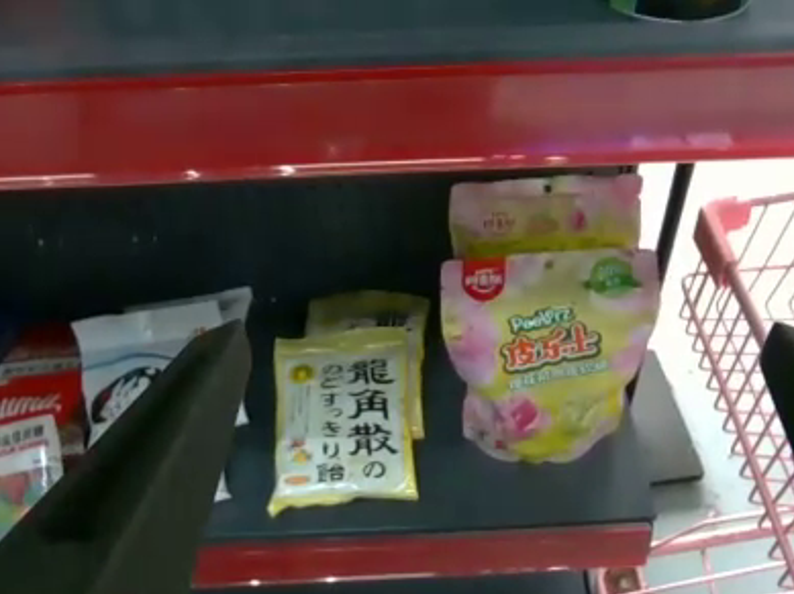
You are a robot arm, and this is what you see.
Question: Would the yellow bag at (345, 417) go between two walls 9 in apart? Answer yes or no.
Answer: Yes

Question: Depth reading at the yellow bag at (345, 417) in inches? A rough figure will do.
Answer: ~25 in

